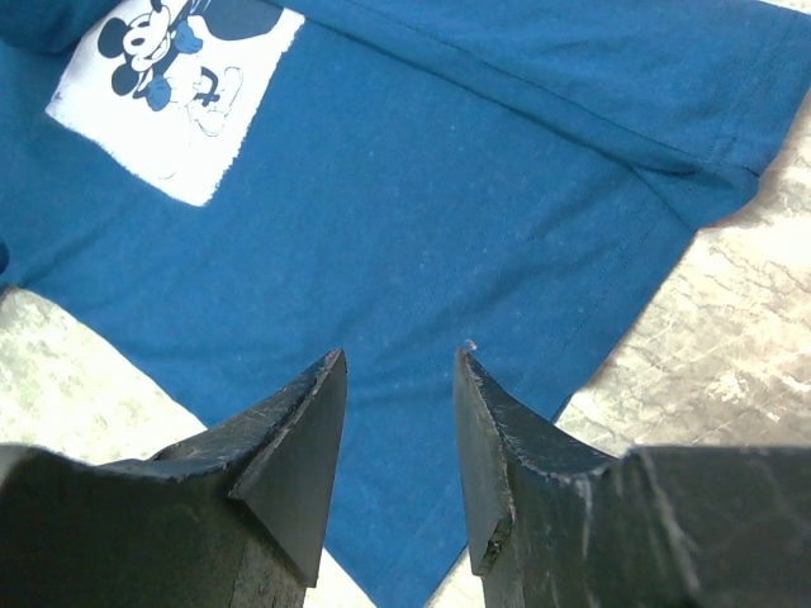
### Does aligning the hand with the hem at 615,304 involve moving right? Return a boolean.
true

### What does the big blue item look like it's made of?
Soft fabric

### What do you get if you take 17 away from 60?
43

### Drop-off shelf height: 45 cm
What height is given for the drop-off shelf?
The drop-off shelf height is given as 45 cm.

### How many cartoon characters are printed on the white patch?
Just one

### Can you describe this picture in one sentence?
A blue garment with a Mickey Mouse print on a white patch lies on a pale, mottled surface, with two dark gripper fingers in front of it.

